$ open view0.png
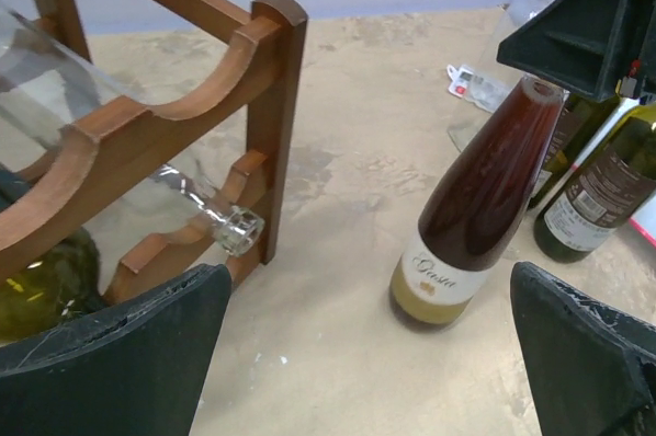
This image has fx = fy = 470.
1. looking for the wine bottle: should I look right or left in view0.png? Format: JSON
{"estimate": "right"}
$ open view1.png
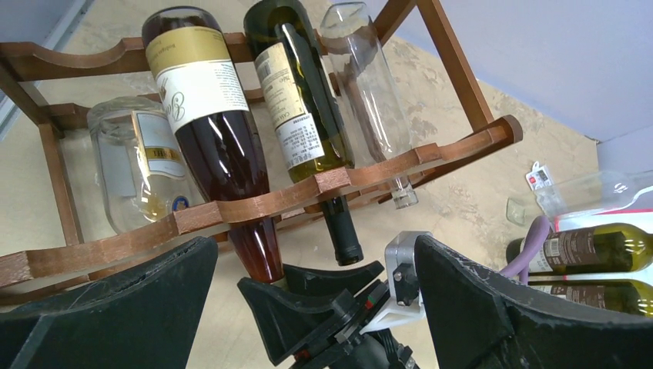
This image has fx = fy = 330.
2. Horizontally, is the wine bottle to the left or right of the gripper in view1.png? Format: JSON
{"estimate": "left"}
